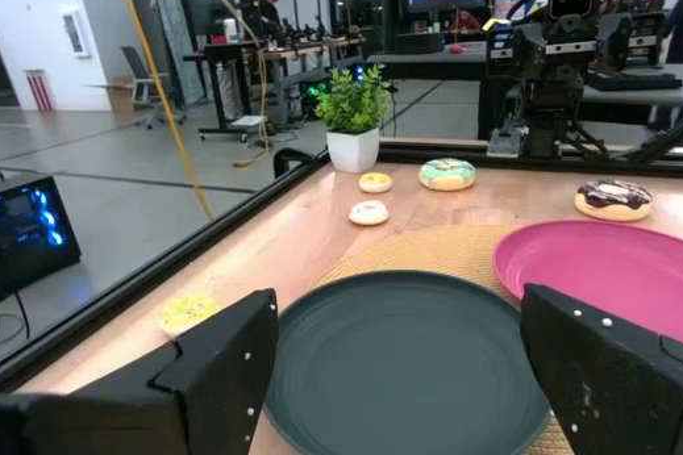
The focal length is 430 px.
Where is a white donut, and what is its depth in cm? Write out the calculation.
Pixel: (369, 213)
Edge pixels: (348, 216), (388, 210)
Size in pixels = √((388 - 348)² + (216 - 210)²) = 40 px
Actual size ≈ 5.0 cm
Distance from the camera = focal length × actual size / size in pixels = 430 × 5.0 / 40 = 53.8 cm
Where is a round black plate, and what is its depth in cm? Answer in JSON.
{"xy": [403, 380], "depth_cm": 28.8}
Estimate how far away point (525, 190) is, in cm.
61.5
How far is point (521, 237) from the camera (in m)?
0.437
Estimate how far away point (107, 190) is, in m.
3.421
